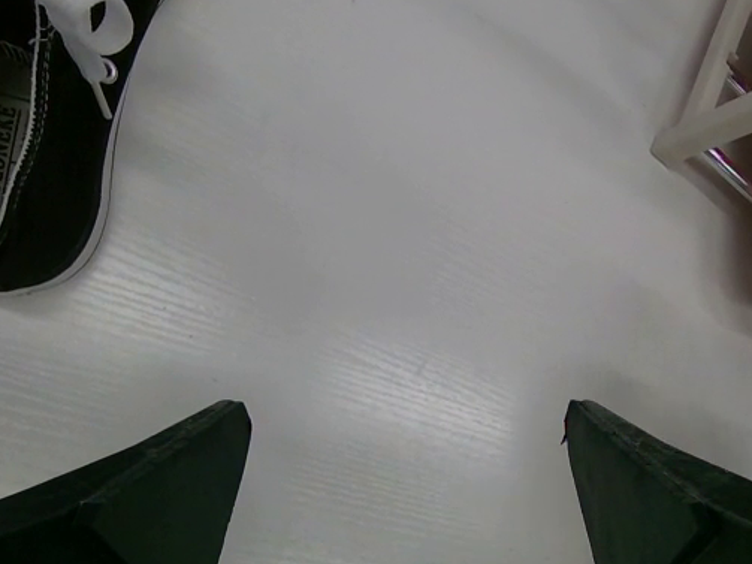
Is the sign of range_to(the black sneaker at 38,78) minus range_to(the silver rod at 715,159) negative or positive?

negative

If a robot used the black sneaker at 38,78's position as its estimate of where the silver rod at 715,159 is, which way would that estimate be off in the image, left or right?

left

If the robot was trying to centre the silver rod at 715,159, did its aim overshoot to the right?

no

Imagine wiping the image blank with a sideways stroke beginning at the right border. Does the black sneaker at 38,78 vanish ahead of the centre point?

no

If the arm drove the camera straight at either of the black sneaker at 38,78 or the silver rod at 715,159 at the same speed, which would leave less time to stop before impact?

the black sneaker

